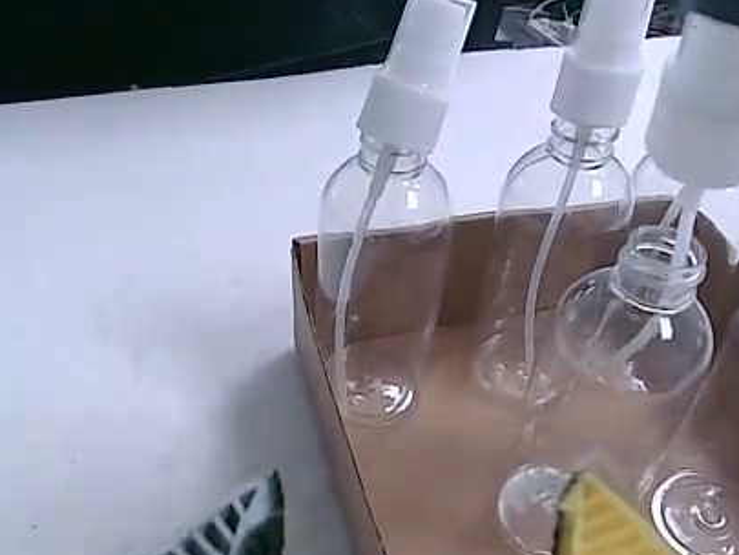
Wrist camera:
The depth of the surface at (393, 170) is 24.8 centimetres.
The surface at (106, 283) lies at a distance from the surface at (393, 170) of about 17.8 centimetres.
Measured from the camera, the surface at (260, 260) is 38.6 centimetres away.
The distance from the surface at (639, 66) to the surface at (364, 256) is 9.8 centimetres.
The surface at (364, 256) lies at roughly 26.1 centimetres from the camera.
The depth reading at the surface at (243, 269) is 38.1 centimetres.
